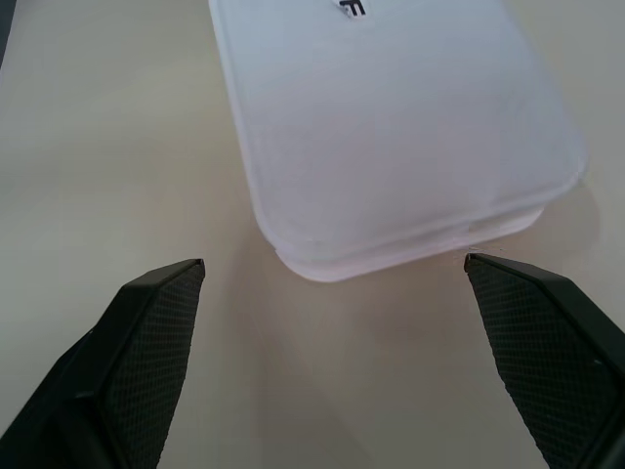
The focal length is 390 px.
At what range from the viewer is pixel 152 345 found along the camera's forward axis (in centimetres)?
6.9

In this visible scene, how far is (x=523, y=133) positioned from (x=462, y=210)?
3.1cm

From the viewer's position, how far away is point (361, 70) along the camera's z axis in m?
0.119

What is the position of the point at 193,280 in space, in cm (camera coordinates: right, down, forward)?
(-2.7, 1.1, 9.2)

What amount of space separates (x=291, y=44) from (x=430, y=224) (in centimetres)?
7.4

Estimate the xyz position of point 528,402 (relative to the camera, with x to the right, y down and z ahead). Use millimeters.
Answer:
(43, 33, 74)

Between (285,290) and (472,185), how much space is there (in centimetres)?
6.0

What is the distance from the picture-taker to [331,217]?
0.099 m

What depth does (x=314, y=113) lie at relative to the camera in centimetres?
11.4

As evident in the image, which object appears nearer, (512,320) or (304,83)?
(512,320)

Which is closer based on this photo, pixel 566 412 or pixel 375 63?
pixel 566 412

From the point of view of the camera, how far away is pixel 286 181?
104 mm

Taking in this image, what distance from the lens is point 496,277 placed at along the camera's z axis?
87mm

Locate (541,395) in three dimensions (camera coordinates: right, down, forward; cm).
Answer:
(4.3, 3.0, 7.1)

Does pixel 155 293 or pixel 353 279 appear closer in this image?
pixel 155 293

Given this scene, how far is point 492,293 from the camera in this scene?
89 millimetres

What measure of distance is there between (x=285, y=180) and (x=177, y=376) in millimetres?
55

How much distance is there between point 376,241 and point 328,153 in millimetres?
29

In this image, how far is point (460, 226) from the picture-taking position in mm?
98

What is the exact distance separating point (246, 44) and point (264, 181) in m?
0.052

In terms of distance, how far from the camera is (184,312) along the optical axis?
0.282ft
